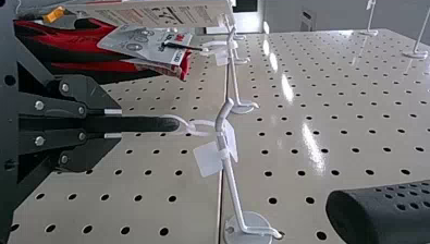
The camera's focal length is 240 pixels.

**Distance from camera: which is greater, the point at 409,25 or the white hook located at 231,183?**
Farther: the point at 409,25

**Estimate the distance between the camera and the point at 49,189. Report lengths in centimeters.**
Roughly 21 cm.

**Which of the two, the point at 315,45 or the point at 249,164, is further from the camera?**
Probably the point at 315,45.

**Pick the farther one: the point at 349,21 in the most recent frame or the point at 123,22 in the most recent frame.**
The point at 349,21 in the most recent frame is further away.

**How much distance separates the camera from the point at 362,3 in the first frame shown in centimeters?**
Close to 272 cm.

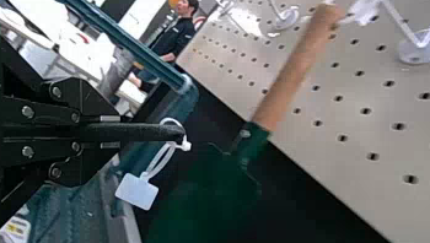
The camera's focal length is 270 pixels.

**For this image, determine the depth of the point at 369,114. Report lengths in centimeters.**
Approximately 21 cm.

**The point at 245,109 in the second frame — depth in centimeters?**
It's about 32 cm away.

